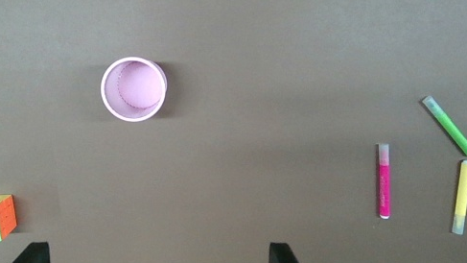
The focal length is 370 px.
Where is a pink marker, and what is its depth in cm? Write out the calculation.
Position in the image: (384, 148)
Edge pixels: (383, 144), (384, 218)
Apparent span = √((384 − 383)² + (218 − 144)²) = 74 px
Real span ≈ 12.9 cm
Depth = focal length × real span / apparent span = 370 × 12.9 / 74 = 64.5 cm
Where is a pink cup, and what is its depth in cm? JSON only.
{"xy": [134, 83], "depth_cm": 60.7}
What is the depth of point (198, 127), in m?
0.62
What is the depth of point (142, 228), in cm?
65.7
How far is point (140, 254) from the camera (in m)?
0.67
